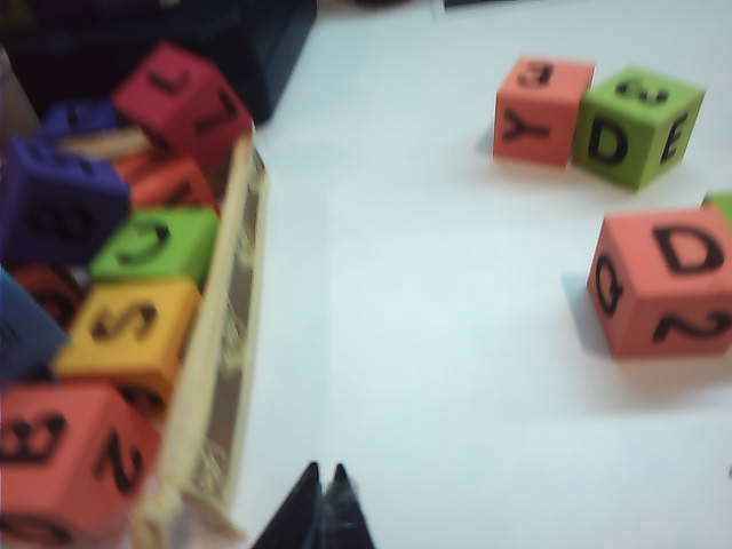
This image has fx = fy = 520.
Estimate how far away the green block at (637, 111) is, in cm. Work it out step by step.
True size ~ 6.8 cm
Edges: (615, 180), (651, 72)
Size in the image = sqrt((651 - 615)**2 + (180 - 72)**2) = 114 px
Depth = focal length * true size / size in the image = 520 * 6.8 / 114 = 31.0 cm
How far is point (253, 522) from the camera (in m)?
0.22
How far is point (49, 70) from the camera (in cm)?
39.7
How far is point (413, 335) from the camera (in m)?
0.27
